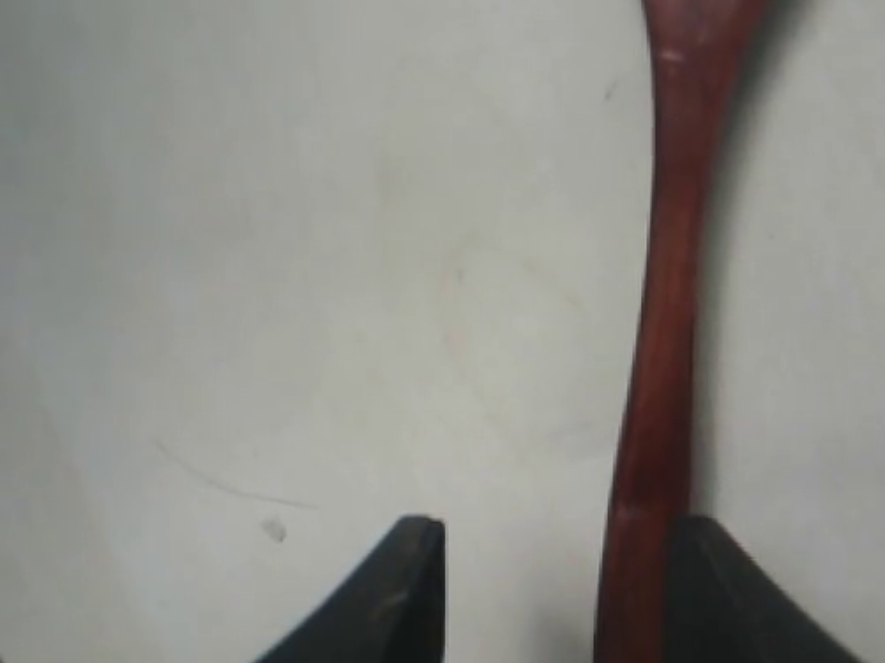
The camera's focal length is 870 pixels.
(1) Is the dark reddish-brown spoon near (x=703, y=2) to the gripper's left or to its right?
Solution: Right.
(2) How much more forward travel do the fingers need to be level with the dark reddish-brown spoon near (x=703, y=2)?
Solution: ~2.4 centimetres.
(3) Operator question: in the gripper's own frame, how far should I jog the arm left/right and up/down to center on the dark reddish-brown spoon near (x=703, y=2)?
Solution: 1.9 centimetres right / 7.4 centimetres up.
